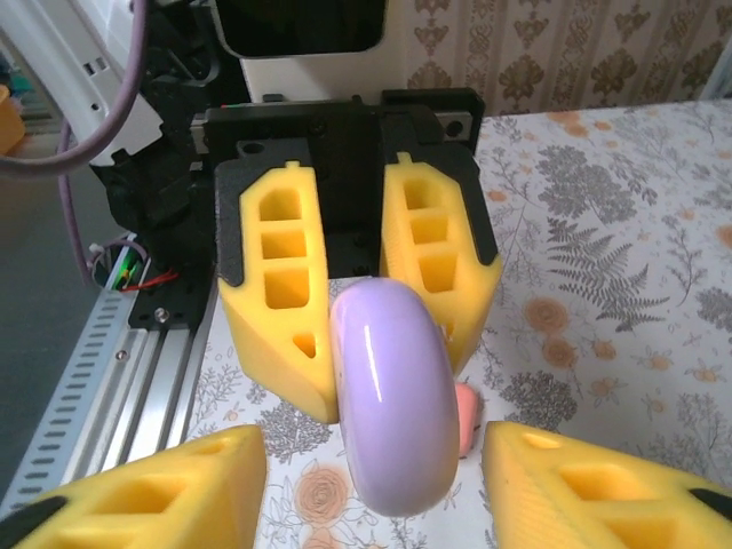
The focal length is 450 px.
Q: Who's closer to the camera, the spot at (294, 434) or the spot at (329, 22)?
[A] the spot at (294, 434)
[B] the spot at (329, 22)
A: [B]
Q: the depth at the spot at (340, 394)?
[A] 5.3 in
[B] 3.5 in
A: [B]
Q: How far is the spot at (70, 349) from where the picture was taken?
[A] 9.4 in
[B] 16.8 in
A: [B]
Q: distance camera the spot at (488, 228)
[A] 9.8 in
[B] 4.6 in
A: [B]
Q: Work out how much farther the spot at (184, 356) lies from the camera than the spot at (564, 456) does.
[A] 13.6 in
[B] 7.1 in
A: [A]
